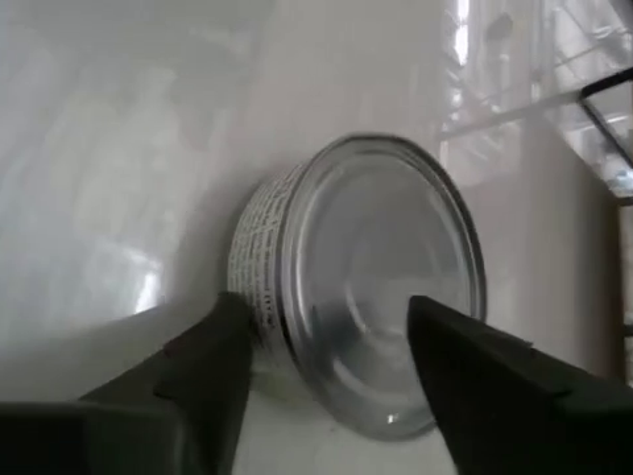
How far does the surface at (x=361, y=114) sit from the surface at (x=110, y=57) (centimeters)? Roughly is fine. 9 cm
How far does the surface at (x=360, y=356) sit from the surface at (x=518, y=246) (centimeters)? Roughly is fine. 17 cm
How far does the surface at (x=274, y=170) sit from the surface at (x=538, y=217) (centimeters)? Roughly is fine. 18 cm
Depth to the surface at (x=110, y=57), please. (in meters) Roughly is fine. 0.11 m
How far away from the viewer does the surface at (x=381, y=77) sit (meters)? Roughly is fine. 0.18 m
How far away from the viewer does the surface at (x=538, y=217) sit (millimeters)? 255 mm
